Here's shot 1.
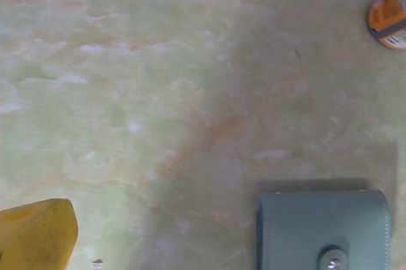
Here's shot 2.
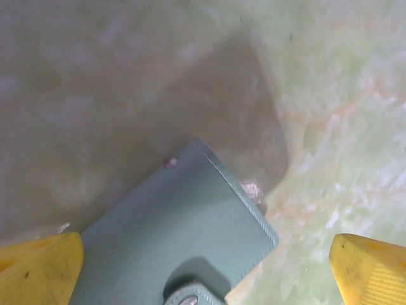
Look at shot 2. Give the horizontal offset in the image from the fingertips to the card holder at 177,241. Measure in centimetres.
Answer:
1.1 cm to the left, roughly.
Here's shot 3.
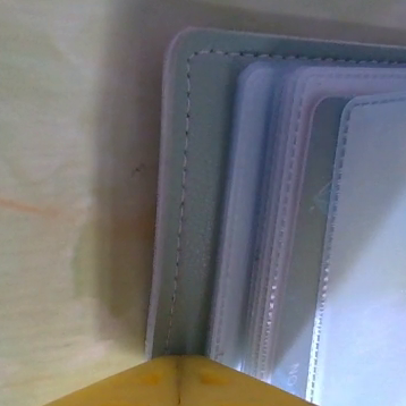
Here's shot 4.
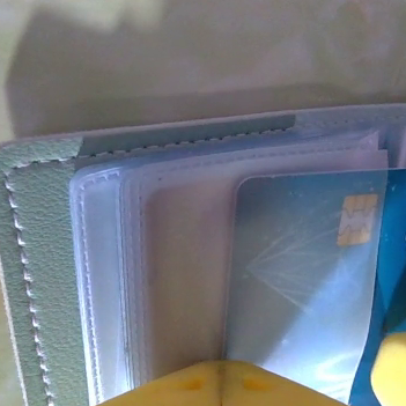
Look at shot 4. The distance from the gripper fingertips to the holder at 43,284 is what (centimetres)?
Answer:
My estimate: 4.1 cm.
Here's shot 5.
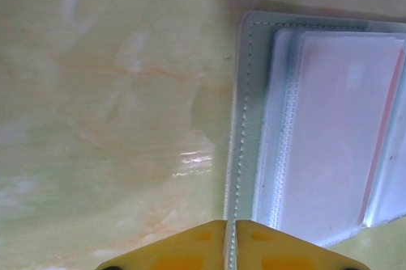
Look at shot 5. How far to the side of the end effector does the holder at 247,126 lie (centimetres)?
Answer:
I'd say 0.5 cm to the right.
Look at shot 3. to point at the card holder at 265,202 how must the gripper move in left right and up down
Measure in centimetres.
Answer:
Correction is 1.6 cm to the right and 3.3 cm up.
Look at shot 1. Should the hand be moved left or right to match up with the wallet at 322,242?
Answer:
Going by the photo, right.
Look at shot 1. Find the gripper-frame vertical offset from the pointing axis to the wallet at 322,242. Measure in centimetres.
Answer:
Shift 14.6 cm down to line up.
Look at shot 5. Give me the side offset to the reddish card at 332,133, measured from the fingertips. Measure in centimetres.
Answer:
3.8 cm to the right to line up with the reddish card at 332,133.
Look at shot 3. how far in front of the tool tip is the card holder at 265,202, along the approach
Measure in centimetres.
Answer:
Estimated 0.5 cm.
